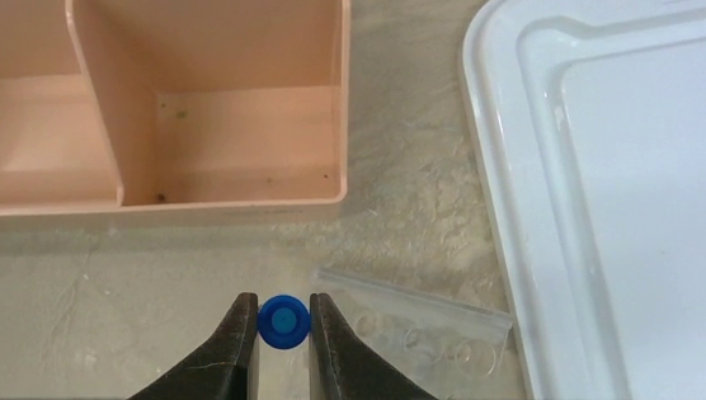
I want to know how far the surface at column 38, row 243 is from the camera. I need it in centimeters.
23.0
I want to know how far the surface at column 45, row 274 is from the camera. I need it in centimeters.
22.8
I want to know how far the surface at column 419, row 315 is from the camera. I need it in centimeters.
23.4
